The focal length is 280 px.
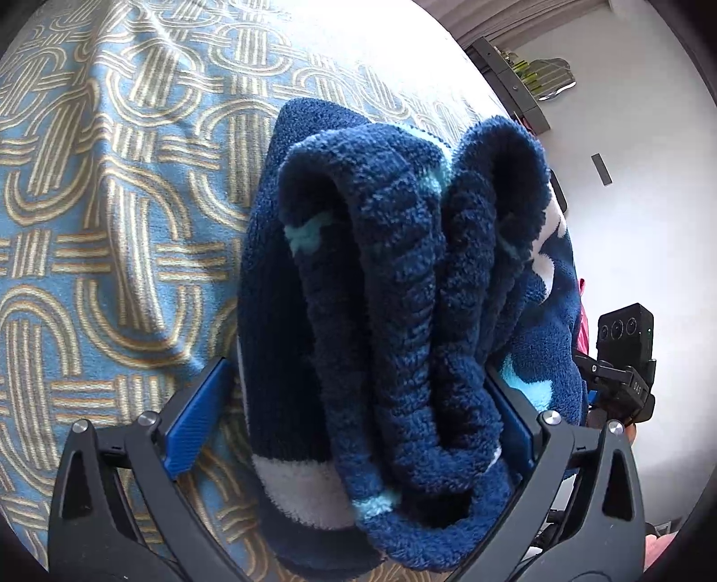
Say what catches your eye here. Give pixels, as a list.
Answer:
- pants [386, 287]
- bed [112, 202]

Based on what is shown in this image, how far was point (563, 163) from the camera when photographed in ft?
5.29

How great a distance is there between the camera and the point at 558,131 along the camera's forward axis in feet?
5.21

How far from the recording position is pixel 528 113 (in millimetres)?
1625

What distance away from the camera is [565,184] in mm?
1626

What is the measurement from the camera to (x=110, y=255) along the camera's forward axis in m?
0.08

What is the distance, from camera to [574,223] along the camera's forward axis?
5.216ft

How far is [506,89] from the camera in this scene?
1.68 m
